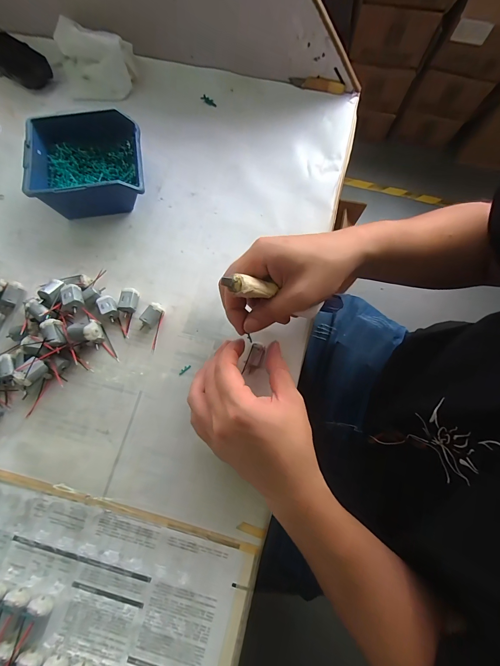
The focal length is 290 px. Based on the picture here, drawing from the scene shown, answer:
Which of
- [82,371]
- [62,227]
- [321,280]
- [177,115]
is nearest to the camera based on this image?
[321,280]

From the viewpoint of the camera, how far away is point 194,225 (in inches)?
14.75

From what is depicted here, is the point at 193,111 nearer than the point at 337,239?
No

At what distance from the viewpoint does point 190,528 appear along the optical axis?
0.283m

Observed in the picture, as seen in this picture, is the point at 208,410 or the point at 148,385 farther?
the point at 148,385

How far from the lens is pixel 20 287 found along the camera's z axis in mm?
336

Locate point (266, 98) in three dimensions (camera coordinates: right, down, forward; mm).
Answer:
(24, -344, 432)

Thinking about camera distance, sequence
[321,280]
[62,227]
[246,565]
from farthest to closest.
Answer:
1. [62,227]
2. [246,565]
3. [321,280]

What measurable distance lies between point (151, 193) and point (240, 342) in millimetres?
250

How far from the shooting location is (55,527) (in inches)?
11.11

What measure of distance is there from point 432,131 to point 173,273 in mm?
1564

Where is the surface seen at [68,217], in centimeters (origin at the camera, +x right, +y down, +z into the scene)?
(-23.0, -14.6, 37.2)

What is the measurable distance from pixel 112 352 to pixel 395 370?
0.354 metres

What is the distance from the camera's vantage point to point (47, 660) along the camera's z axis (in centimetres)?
24.7

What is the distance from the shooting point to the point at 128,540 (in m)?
0.280

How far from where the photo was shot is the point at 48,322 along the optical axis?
29.9 centimetres

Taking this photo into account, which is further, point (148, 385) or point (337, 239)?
point (148, 385)

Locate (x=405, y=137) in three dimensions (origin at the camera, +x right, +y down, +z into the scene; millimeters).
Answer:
(721, -907, 1362)

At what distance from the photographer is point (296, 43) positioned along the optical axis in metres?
0.392

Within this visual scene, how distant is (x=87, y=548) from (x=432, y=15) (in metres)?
1.608

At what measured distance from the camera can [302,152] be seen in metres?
0.407

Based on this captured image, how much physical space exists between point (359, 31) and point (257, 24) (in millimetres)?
1007

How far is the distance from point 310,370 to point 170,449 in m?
0.260
